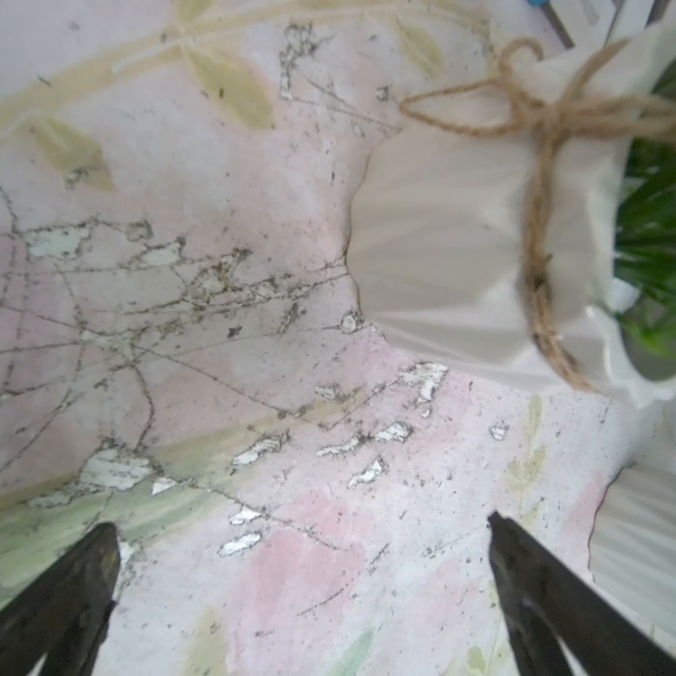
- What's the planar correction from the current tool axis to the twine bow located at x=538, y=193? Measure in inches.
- Move the gripper 2in to the right and 3in up.
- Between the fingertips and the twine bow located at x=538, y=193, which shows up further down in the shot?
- In the shot, the fingertips appear further down.
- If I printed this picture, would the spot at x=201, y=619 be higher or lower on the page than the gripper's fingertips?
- The spot at x=201, y=619 is lower in the picture.
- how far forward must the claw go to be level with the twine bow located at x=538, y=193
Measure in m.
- 0.02m or so.
